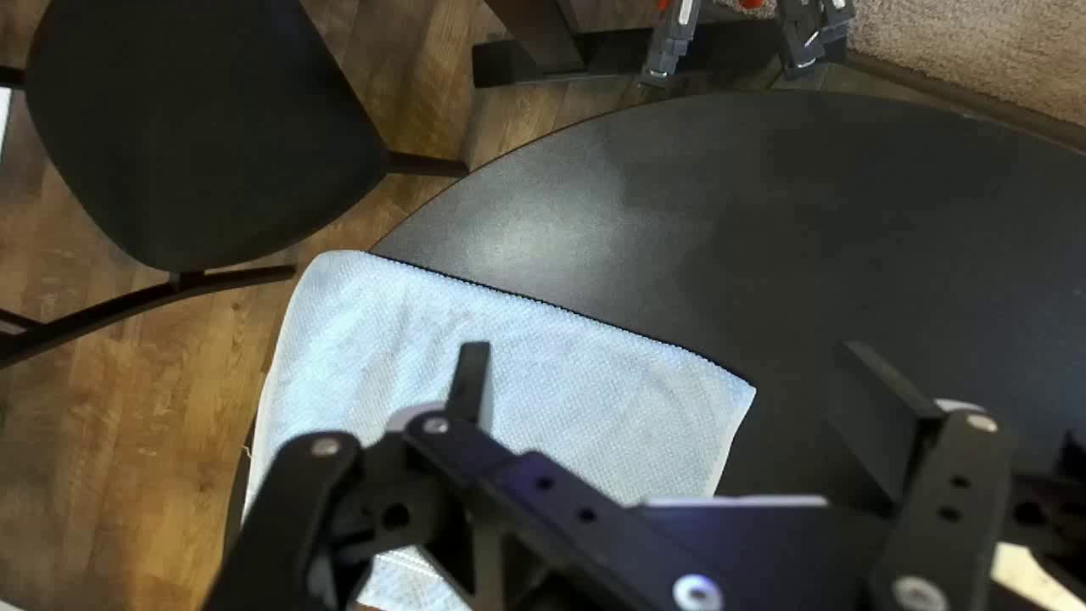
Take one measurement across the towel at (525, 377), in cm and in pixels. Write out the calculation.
Actual size ≈ 43.0 cm
Opposite edges: (268, 375), (742, 380)
Size in pixels = √((742 − 268)² + (380 − 375)²) = 474 px
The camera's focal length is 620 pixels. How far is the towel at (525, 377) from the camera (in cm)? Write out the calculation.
Depth = focal length × actual size ÷ size in pixels = 620 × 43.0 ÷ 474 = 56.2 cm
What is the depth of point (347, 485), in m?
0.10
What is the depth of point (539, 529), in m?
0.08
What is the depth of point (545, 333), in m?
0.55
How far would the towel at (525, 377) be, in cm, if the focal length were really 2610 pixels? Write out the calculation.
Depth = focal length × actual size ÷ size in pixels = 2610 × 43.0 ÷ 474 = 236.8 cm
